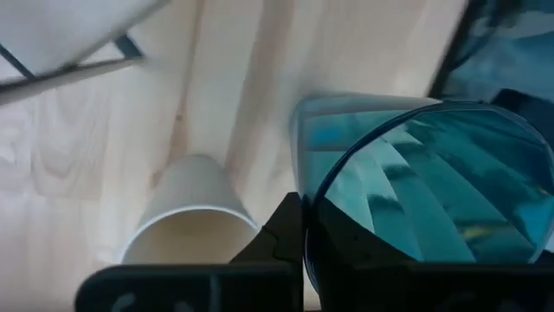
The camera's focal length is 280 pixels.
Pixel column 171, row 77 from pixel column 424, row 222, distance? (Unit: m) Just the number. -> 0.197
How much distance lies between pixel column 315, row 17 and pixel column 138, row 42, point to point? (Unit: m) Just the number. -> 0.137
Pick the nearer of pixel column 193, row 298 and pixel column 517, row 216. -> pixel column 193, row 298
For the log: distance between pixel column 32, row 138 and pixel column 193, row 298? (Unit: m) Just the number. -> 0.243
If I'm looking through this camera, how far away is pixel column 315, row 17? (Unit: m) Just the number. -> 0.228
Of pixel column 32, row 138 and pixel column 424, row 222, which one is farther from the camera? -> pixel column 32, row 138
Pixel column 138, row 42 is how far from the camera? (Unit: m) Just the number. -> 0.201
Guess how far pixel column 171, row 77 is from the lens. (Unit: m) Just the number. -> 0.216
